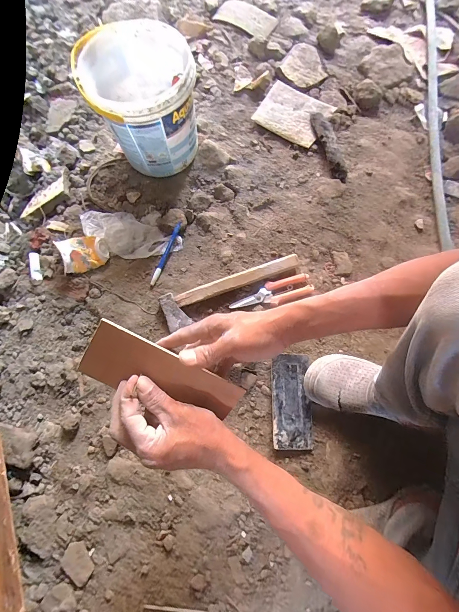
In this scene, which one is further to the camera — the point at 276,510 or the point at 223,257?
the point at 223,257

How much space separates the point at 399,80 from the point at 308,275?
0.602 m

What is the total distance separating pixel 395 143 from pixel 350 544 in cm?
80.8

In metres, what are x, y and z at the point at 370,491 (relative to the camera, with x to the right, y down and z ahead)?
(0.257, 0.339, 0.519)

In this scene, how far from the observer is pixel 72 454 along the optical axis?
53.7 cm

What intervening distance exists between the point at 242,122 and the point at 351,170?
30.2cm

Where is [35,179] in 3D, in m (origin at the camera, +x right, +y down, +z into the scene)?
(-0.461, -0.301, 0.674)

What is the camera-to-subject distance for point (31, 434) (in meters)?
0.541

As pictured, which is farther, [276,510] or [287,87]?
[287,87]

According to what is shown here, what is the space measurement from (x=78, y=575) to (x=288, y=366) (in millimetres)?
520

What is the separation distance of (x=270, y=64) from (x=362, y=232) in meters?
0.524

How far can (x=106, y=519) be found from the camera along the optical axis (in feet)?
1.677

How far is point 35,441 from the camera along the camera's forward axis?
0.538m

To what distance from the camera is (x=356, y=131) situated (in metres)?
0.703

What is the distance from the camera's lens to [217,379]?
12.33 inches

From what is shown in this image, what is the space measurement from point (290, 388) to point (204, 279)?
0.933 feet

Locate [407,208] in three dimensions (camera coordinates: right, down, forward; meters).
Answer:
(0.404, -0.222, 0.643)

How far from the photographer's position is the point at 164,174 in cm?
66.5

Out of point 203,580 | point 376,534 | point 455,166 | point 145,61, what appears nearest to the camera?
point 376,534

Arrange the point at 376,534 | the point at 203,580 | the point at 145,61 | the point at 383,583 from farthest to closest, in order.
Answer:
1. the point at 145,61
2. the point at 203,580
3. the point at 376,534
4. the point at 383,583

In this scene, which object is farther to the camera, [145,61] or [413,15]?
[413,15]

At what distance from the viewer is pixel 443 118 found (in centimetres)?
71.9

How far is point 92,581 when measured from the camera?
0.494m
